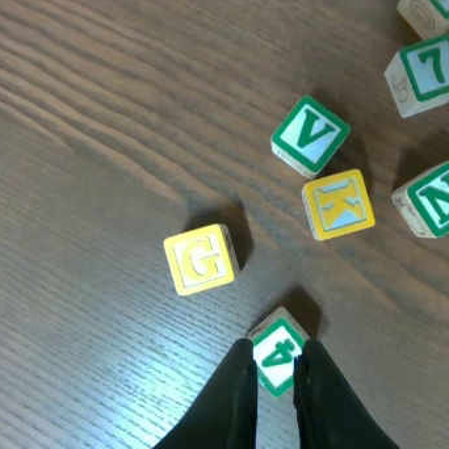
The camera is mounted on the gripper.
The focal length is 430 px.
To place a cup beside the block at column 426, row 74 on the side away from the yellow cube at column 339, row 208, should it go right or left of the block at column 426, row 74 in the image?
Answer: Right
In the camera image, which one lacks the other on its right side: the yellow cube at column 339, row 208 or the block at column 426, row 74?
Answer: The block
